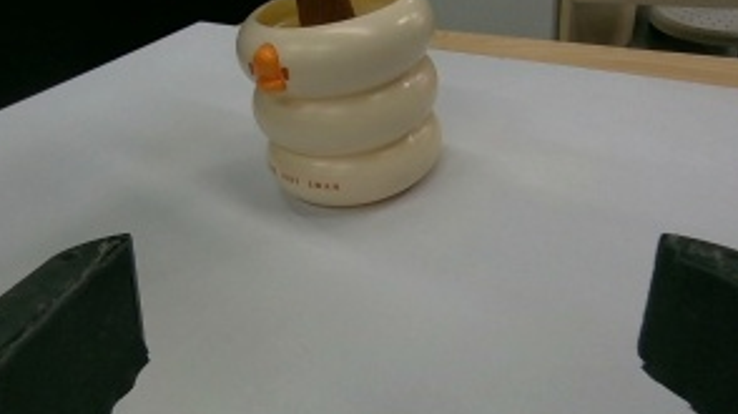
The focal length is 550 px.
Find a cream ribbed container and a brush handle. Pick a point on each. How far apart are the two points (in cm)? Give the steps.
Cream ribbed container: at (342, 76), depth ≈ 25.2 cm
Brush handle: at (325, 6), depth ≈ 27.8 cm
Gap across the image ≈ 4.4 cm
Depth gap = 27.8 - 25.2 = 2.6 cm
Total distance = sqrt(gap across the image^2 + depth gap^2) = sqrt(4.4^2 + 2.6^2) = 5.1 cm
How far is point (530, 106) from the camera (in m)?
0.36
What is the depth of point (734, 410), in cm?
7.4
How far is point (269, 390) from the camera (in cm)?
21.2
